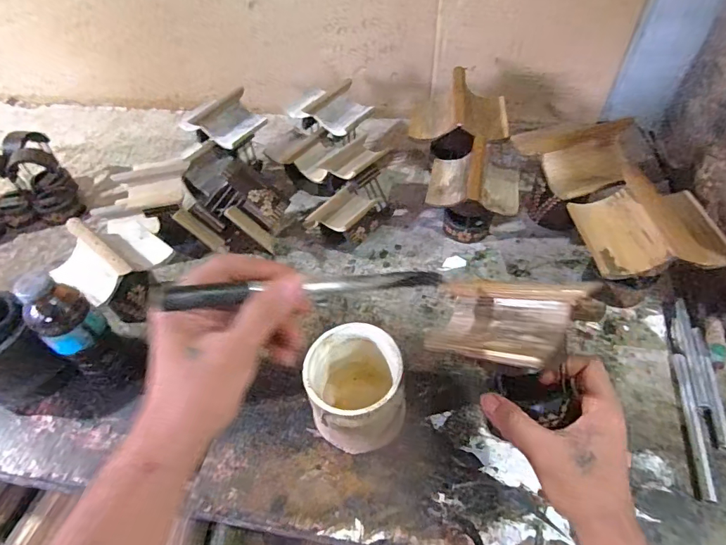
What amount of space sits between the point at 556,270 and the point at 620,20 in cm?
43.2

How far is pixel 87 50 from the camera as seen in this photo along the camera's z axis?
89.7cm

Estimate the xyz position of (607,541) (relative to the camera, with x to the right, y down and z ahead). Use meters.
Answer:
(0.167, 0.183, 0.293)

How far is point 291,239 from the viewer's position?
683mm

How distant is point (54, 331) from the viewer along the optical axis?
0.430 metres

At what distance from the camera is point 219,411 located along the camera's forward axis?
0.279m

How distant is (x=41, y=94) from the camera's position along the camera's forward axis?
96.8 centimetres

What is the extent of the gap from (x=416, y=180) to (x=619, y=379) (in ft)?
1.428

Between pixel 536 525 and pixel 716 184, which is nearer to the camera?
pixel 536 525

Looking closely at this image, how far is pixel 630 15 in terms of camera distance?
680 millimetres

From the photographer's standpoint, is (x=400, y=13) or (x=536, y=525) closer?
(x=536, y=525)

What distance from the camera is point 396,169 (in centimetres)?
77.5

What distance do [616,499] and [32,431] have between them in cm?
59.8

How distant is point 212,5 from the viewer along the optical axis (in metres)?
0.775

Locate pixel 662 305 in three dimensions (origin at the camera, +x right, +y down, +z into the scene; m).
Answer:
(0.393, 0.043, 0.564)

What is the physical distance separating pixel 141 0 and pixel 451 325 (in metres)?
0.855

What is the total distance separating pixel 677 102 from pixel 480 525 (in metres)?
0.735

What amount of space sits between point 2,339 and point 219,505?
0.980 feet

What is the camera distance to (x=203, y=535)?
0.787 meters

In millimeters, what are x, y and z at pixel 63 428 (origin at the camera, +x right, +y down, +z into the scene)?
(-351, 183, 503)

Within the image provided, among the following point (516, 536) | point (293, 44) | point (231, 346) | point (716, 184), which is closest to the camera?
point (231, 346)

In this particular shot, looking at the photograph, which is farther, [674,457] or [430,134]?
[430,134]

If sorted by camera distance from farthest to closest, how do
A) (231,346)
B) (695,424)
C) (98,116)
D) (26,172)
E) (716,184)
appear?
(98,116) > (26,172) > (716,184) > (695,424) > (231,346)
